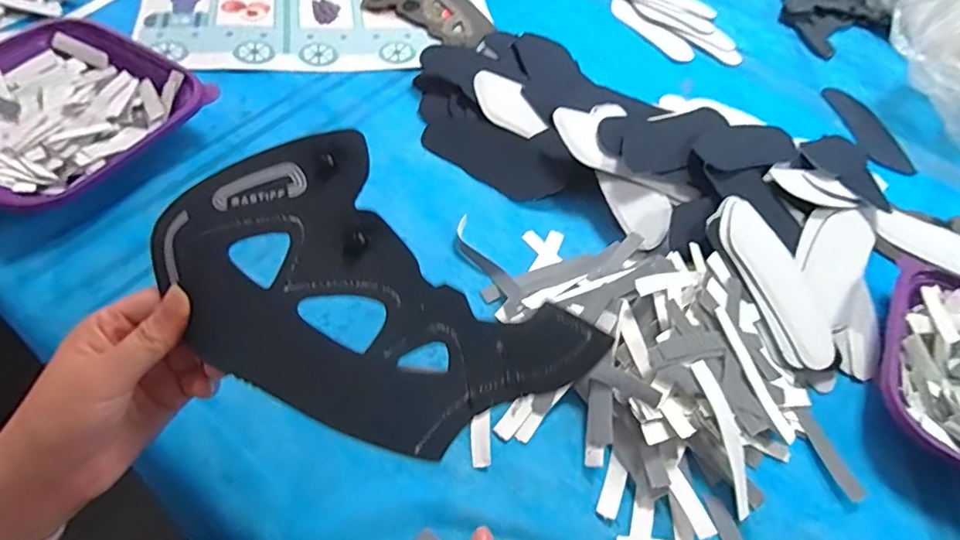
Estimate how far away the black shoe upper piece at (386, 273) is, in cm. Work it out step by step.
Edge pixels: (152, 236), (613, 340)
Physical size ≈ 22.1 cm
Size in the image = √((613 − 152)² + (340 − 236)²) = 473 px
Focal length ≈ 540 px
Depth = focal length × physical size ÷ size in the image = 540 × 22.1 ÷ 473 = 25.2 cm
